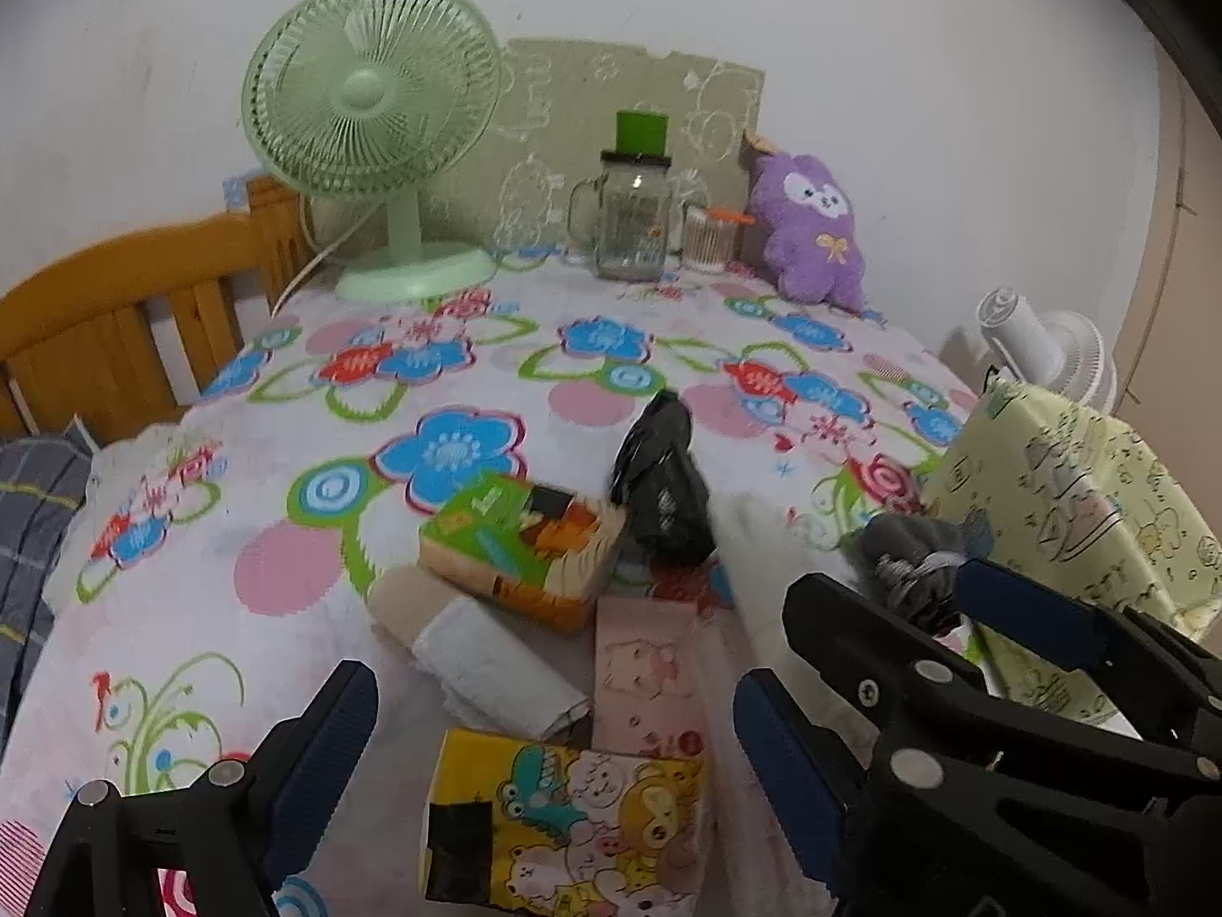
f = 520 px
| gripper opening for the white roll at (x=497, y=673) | 3.1 centimeters |
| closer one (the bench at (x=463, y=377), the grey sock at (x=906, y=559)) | the grey sock |
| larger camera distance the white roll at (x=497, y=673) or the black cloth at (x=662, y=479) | the black cloth |
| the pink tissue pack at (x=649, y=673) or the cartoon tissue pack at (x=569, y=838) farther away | the pink tissue pack |
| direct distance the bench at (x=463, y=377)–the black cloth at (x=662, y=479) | 19.4 centimeters |
